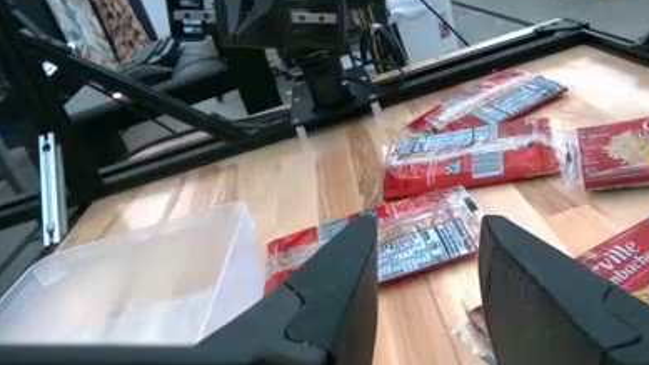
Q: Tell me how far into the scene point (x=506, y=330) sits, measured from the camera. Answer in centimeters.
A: 8.7 centimetres
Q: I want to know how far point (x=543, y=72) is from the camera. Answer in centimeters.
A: 69.4 centimetres
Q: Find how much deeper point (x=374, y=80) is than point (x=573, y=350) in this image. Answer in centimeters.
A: 76.2 centimetres
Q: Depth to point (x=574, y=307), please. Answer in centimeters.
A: 6.7 centimetres
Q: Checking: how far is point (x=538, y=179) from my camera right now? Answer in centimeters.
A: 45.4 centimetres
